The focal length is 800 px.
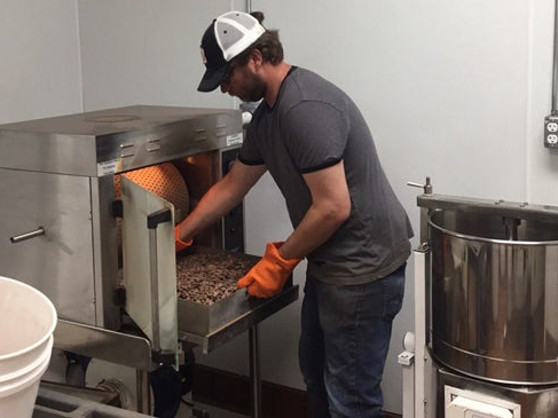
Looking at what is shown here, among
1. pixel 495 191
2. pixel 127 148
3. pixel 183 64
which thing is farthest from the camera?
pixel 183 64

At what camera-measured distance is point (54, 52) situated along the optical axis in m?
3.13

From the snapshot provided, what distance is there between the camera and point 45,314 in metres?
1.29

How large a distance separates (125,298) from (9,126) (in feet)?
1.79

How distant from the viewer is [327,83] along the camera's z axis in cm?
214

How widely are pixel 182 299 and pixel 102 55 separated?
1514 mm

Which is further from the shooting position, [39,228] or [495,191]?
[495,191]

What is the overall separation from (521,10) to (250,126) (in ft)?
2.76

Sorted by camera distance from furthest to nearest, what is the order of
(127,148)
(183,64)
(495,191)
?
(183,64) > (495,191) > (127,148)

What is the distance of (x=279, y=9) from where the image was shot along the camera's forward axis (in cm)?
270

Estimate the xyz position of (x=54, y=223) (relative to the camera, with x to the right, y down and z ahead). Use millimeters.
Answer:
(-557, 37, 2004)

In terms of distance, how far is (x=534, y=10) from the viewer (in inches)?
88.4

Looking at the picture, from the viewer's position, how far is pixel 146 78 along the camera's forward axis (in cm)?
309

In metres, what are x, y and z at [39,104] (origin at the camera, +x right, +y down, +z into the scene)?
(-0.91, -0.40, 3.09)

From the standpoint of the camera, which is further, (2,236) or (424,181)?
(424,181)

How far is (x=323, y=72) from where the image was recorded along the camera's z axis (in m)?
2.65

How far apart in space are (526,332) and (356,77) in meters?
1.09

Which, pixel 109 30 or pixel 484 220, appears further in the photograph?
pixel 109 30

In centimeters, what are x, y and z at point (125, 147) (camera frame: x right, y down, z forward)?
(-38, -15, 197)

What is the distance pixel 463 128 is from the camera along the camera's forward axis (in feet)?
7.94

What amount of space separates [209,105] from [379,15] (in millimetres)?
765

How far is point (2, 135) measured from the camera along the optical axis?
2.06 m

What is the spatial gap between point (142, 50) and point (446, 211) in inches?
59.1
